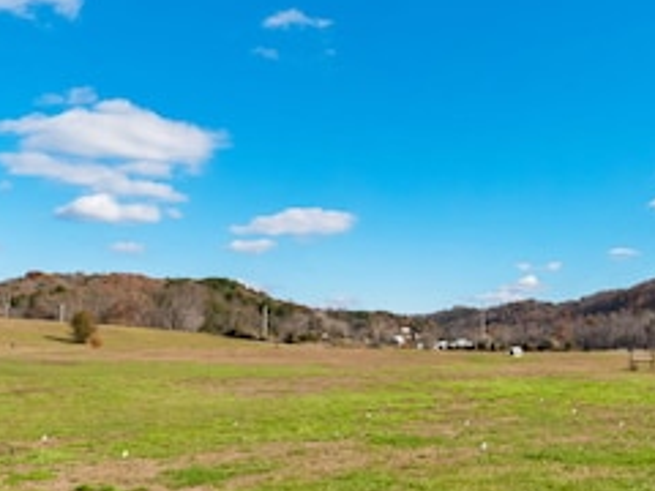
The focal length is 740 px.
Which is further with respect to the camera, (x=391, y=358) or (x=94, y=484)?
(x=391, y=358)

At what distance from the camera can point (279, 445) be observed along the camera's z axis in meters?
15.3

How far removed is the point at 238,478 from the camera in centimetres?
1203

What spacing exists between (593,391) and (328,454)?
16320mm

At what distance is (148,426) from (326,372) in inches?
1011

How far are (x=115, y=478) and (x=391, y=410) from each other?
10.6 metres

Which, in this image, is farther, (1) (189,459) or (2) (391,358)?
(2) (391,358)

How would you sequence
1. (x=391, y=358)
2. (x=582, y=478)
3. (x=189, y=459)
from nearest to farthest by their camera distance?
(x=582, y=478) → (x=189, y=459) → (x=391, y=358)

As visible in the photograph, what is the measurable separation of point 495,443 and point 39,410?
50.3 feet

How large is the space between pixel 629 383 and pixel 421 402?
11744 mm

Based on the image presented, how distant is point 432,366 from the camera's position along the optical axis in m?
52.4

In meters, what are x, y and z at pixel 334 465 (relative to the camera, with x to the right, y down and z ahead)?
(0.17, 3.93, 12.82)

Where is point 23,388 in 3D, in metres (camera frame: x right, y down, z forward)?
(-12.23, 6.22, 32.67)

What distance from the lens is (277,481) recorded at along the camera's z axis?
11583 mm

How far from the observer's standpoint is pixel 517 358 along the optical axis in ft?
228

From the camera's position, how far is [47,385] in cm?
3367

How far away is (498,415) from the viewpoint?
19.6 m

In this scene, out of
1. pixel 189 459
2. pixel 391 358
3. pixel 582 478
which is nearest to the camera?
pixel 582 478

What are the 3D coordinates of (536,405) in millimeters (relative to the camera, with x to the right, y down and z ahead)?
(6634, 5121, 22172)

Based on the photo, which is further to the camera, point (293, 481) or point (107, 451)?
point (107, 451)

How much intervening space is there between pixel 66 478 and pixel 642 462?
31.6ft

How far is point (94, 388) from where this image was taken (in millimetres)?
31915

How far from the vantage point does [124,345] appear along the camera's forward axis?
81.6 m
